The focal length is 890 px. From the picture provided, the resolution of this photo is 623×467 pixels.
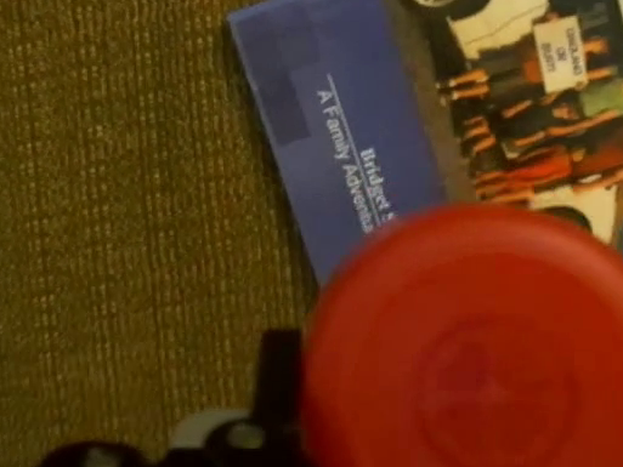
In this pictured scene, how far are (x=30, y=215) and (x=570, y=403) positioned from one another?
24.0cm

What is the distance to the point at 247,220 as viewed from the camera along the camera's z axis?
319 millimetres

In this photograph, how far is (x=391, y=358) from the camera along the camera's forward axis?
0.447ft

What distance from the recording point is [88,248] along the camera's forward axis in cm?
32.4

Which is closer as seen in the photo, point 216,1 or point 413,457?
point 413,457

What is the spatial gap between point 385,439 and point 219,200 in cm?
19.6

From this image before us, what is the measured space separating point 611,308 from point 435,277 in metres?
0.03

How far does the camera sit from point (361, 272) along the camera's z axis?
0.466 feet

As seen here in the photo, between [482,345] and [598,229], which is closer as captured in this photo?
[482,345]

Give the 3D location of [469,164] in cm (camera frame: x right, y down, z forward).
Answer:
(5.5, -2.4, 31.1)

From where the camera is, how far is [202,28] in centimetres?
31.9

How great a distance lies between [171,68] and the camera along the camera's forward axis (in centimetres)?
32.0

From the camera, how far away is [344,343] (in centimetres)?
13.8

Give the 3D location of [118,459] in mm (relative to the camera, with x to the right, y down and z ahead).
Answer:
(-25, 29, 113)

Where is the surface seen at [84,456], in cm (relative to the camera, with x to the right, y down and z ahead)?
(-2.9, 2.9, 11.2)

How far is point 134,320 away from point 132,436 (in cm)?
4.2

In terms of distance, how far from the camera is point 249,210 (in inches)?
12.58

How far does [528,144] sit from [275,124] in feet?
0.29

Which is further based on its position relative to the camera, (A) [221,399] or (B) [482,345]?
(A) [221,399]

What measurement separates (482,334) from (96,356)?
0.22 meters

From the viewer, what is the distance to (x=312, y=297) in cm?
31.8
